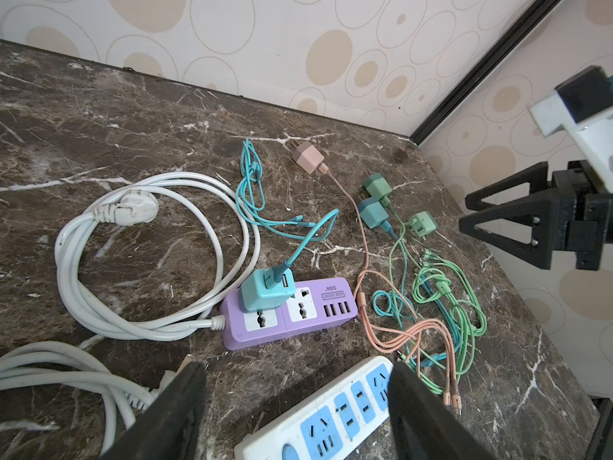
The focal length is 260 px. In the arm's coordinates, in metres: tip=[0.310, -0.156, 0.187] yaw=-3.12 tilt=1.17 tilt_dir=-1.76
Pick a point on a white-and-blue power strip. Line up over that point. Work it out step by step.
White-and-blue power strip: at (328, 424)
Spot straight below the gripper: (202, 417)
Error right in the image ~ 0.110 m
Error up in the image ~ -0.004 m
Image right, in the arm's axes = (cos(yaw), sin(yaw)) = (cos(-3.12), sin(-3.12)) = (-1.000, -0.022)
Image up, in the arm's axes = (-sin(yaw), cos(yaw)) = (0.022, -1.000)
Move = error right * image right + error up * image up = 0.110 * (-1.000, -0.022) + (-0.004) * (0.022, -1.000) = (-0.110, 0.002) m
New position = tip + move = (0.310, -0.156) + (-0.110, 0.002) = (0.200, -0.154) m
Distance to move = sqrt((-0.110)**2 + 0.002**2) = 0.110 m
Lined up to begin with (within 0.02 m)? 0.110 >= 0.02, so no
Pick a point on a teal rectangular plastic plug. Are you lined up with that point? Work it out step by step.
Teal rectangular plastic plug: at (264, 294)
Spot straight below the gripper: (202, 417)
Error right in the image ~ 0.024 m
Error up in the image ~ 0.079 m
Image right, in the arm's axes = (cos(yaw), sin(yaw)) = (cos(-3.12), sin(-3.12)) = (-1.000, -0.022)
Image up, in the arm's axes = (-sin(yaw), cos(yaw)) = (0.022, -1.000)
Move = error right * image right + error up * image up = 0.024 * (-1.000, -0.022) + 0.079 * (0.022, -1.000) = (-0.022, -0.080) m
New position = tip + move = (0.310, -0.156) + (-0.022, -0.080) = (0.288, -0.236) m
Distance to move = sqrt((-0.022)**2 + (-0.080)**2) = 0.083 m
Lined up (within 0.02 m)? 0.083 >= 0.02, so no
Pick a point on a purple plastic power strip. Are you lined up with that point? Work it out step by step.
Purple plastic power strip: at (320, 305)
Spot straight below the gripper: (202, 417)
Error right in the image ~ 0.107 m
Error up in the image ~ 0.100 m
Image right, in the arm's axes = (cos(yaw), sin(yaw)) = (cos(-3.12), sin(-3.12)) = (-1.000, -0.022)
Image up, in the arm's axes = (-sin(yaw), cos(yaw)) = (0.022, -1.000)
Move = error right * image right + error up * image up = 0.107 * (-1.000, -0.022) + 0.100 * (0.022, -1.000) = (-0.105, -0.102) m
New position = tip + move = (0.310, -0.156) + (-0.105, -0.102) = (0.205, -0.258) m
Distance to move = sqrt((-0.105)**2 + (-0.102)**2) = 0.146 m
Lined up (within 0.02 m)? 0.146 >= 0.02, so no
